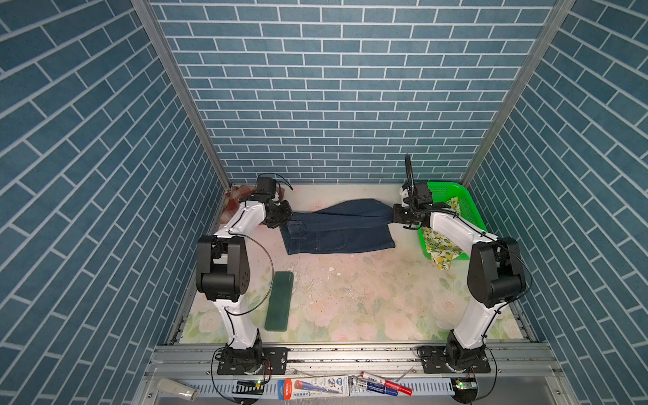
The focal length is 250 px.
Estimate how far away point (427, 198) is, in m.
0.764
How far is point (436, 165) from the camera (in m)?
1.199
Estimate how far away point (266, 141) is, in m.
1.087
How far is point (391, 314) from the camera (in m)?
0.847
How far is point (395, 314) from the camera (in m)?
0.846
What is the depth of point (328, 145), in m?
1.106
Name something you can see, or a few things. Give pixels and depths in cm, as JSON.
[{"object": "dark green rectangular board", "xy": [279, 301], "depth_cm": 85.1}]
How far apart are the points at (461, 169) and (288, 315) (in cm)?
102.7
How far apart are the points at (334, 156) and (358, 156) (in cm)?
11.1
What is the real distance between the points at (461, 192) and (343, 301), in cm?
69.9
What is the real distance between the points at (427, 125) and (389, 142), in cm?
16.9
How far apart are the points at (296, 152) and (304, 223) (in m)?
0.361
